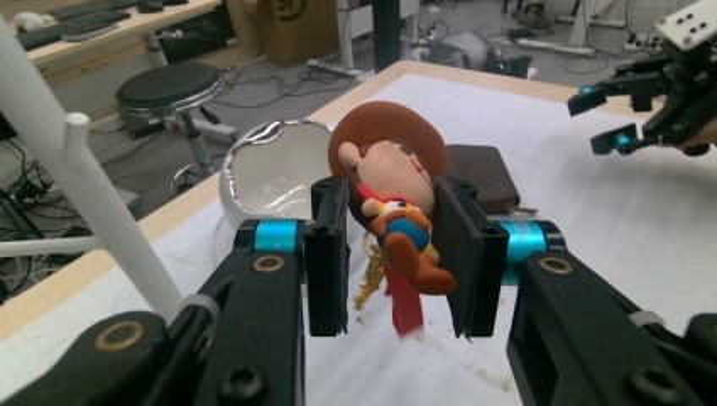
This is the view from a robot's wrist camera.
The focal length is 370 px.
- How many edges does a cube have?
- Twelve edges
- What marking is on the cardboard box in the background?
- It has dark printed lettering on its side.
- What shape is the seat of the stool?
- Round and flat
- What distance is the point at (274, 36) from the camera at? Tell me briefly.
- Looks like 244.3 cm.
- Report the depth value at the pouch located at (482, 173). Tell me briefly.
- I'd estimate 40.4 cm.
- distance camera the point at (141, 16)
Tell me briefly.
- The depth is 129.4 cm.
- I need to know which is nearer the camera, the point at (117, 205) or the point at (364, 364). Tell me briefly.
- Pretty sure it's the point at (117, 205).
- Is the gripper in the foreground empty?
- No, it is holding a small toy figure.
